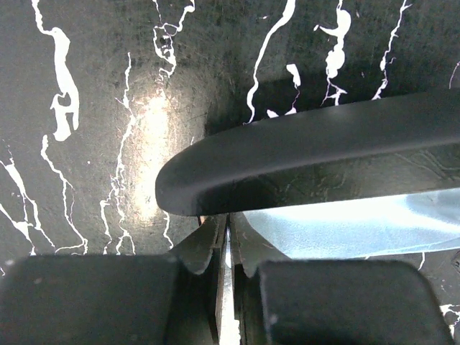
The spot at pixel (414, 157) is 2.4 inches above the table.
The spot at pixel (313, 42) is 0.0 inches above the table.
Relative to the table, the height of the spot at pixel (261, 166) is 2.1 inches.
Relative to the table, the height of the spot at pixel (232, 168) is 2.0 inches.
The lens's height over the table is 5.5 inches.
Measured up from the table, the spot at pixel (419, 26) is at 0.0 inches.
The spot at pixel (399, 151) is 2.4 inches above the table.
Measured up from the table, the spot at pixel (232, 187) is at 2.1 inches.
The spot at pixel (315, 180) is 2.3 inches above the table.
